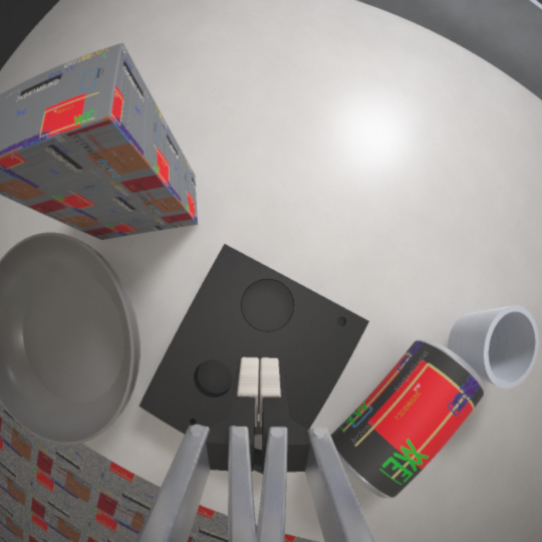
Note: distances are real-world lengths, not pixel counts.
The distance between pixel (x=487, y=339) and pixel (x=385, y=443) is 106 millimetres.
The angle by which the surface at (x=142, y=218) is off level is 90°.
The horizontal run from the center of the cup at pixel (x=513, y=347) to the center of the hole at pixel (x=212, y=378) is 233 millimetres.
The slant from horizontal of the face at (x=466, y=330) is 85°.
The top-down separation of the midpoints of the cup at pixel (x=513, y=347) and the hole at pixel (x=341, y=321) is 141 millimetres.
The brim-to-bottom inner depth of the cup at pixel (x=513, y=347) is 59 millimetres.
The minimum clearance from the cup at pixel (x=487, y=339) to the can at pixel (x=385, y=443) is 8 millimetres.
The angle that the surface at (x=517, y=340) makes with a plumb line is 5°.
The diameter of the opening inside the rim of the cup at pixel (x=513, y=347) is 56 millimetres.
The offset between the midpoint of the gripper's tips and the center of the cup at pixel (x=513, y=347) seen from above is 196 millimetres.
